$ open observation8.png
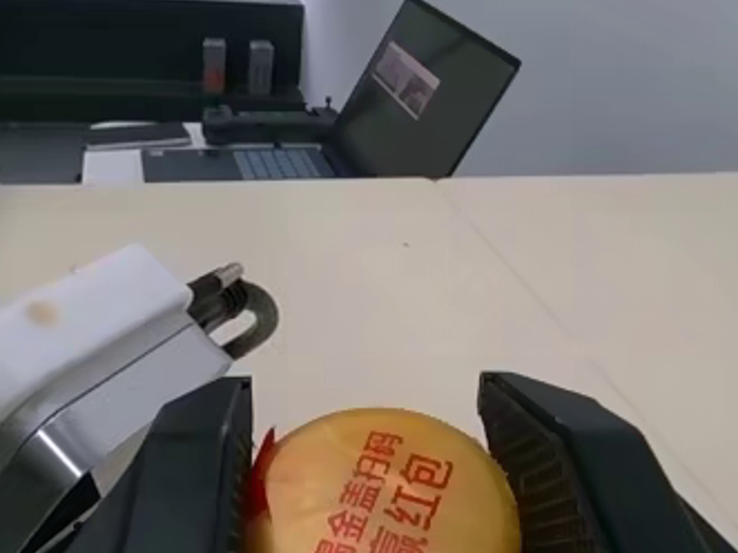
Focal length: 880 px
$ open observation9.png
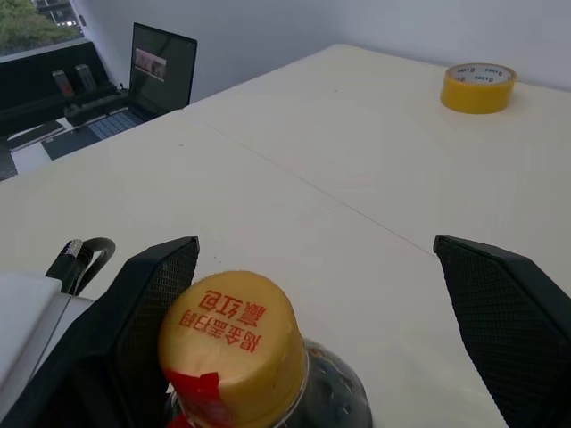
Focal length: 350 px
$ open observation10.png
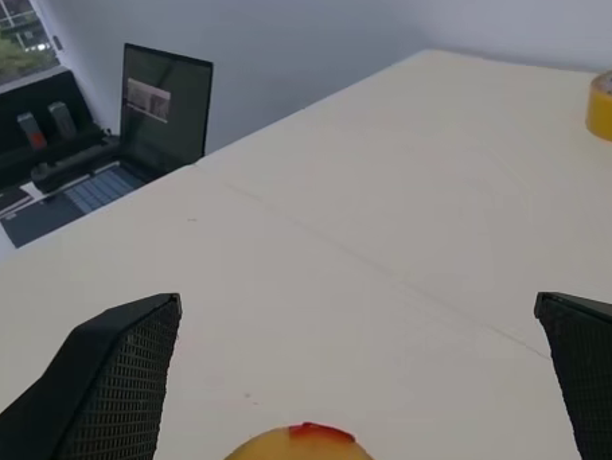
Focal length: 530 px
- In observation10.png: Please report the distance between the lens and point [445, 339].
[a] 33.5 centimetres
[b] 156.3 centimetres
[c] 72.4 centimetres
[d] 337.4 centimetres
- a
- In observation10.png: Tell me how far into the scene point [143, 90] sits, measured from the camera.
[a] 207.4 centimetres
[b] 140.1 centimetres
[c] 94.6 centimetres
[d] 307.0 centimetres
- c
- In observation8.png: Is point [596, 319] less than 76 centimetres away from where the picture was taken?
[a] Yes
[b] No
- a
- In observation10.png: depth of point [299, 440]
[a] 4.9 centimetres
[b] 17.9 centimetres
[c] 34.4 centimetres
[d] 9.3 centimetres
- d
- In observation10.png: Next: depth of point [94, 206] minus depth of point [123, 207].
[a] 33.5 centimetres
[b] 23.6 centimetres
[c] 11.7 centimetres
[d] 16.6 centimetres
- b
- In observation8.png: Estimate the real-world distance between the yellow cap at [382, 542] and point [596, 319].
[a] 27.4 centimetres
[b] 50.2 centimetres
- b
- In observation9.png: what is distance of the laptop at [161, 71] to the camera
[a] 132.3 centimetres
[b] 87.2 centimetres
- b
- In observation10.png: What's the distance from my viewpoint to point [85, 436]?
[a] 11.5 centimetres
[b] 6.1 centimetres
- b
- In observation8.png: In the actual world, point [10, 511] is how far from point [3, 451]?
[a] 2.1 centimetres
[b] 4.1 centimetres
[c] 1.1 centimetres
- c
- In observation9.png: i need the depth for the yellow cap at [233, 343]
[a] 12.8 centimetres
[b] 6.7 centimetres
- b
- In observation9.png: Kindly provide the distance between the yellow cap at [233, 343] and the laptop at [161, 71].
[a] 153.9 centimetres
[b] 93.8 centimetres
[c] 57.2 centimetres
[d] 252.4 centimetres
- b
